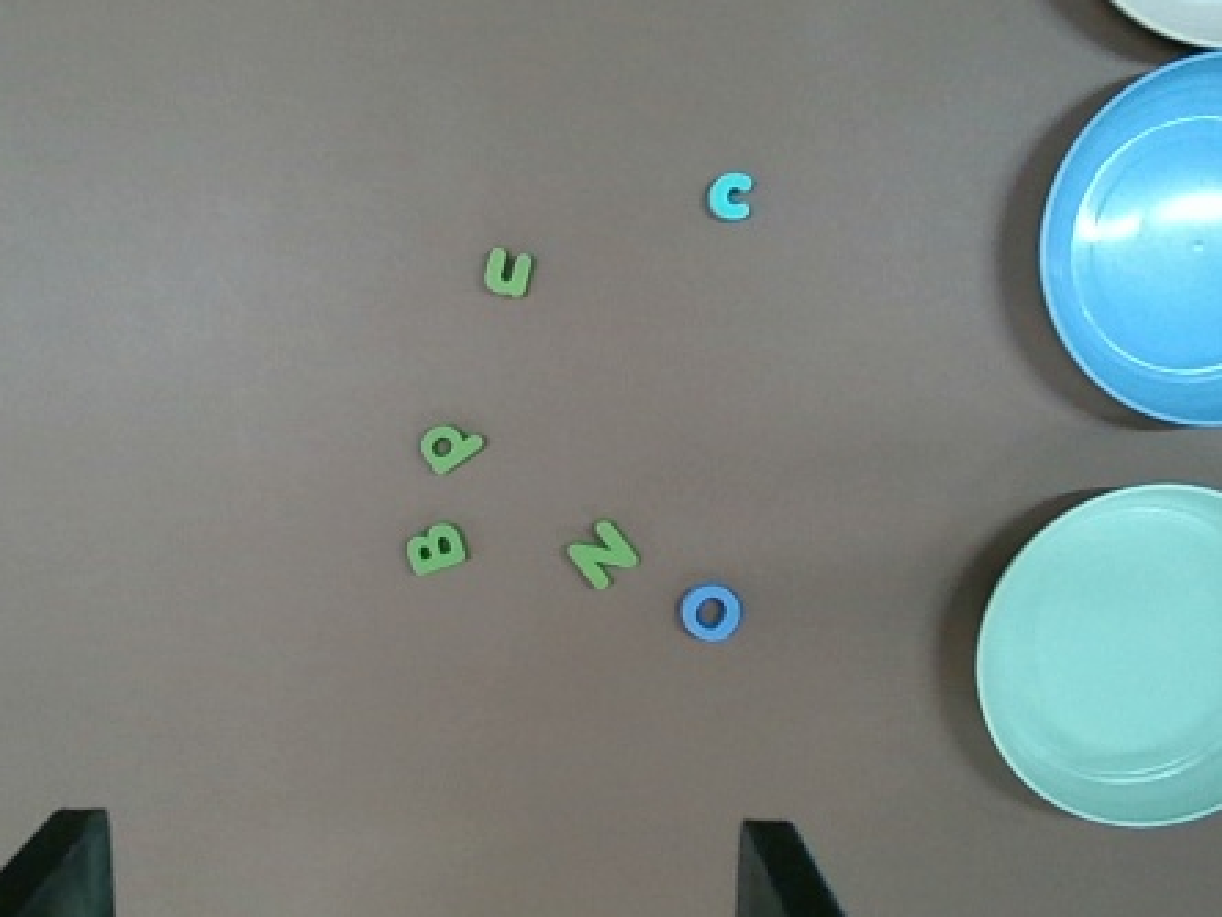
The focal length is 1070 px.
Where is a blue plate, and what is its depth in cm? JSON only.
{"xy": [1204, 229], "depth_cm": 58.3}
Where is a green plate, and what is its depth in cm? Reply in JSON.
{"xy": [1154, 656], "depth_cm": 61.2}
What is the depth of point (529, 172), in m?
0.59
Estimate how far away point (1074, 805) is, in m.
0.61
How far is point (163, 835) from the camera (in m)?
0.64
